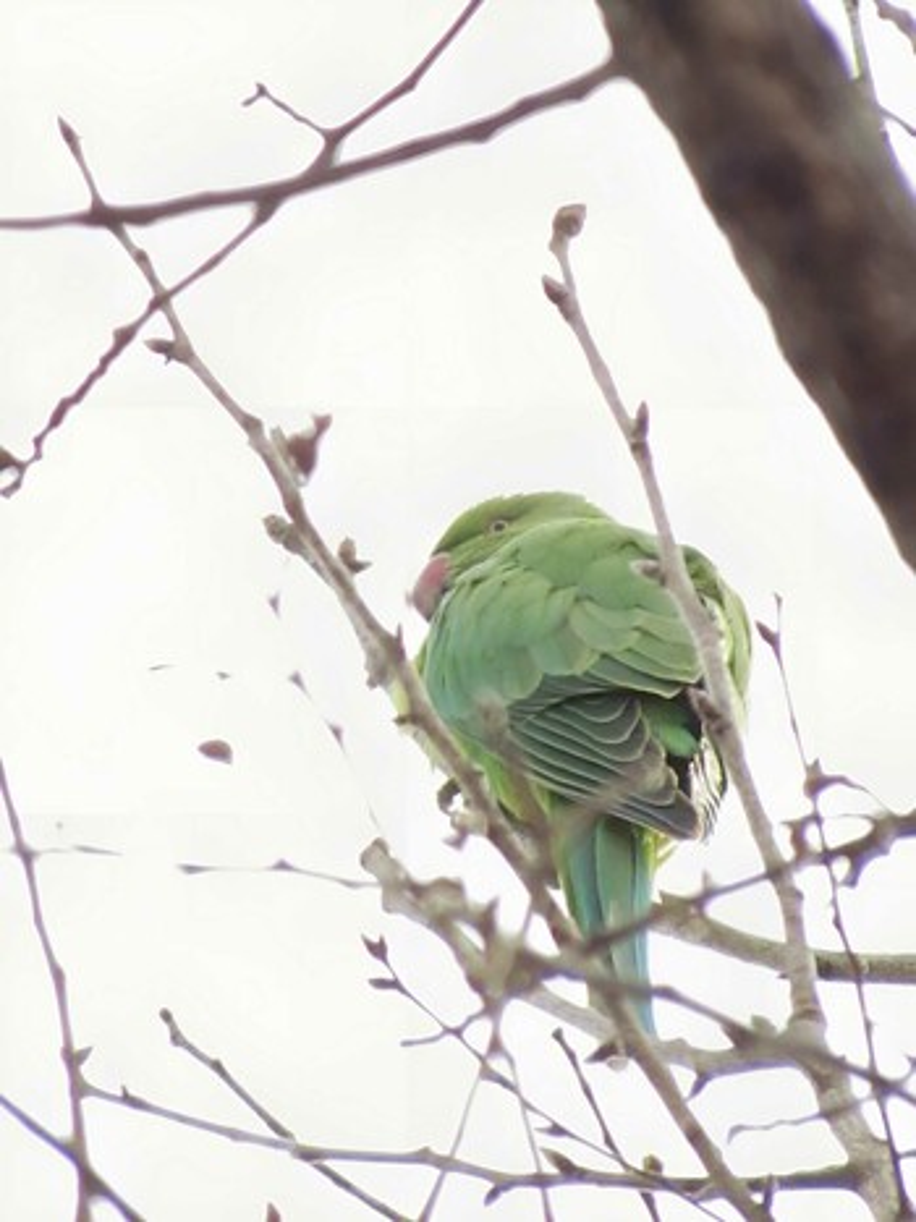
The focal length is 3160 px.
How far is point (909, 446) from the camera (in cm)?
59.9
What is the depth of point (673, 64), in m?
0.600
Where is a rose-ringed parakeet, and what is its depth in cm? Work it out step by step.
Pixel: (577, 692)
Endpoints: (514, 498), (650, 1032)
Size in the image = sqrt((650 - 514)**2 + (1032 - 498)**2) = 551 px
Real size ~ 22.0 cm
Distance = focal length * real size / size in the image = 3160 * 22.0 / 551 = 126.2 cm
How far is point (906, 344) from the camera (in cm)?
59.8
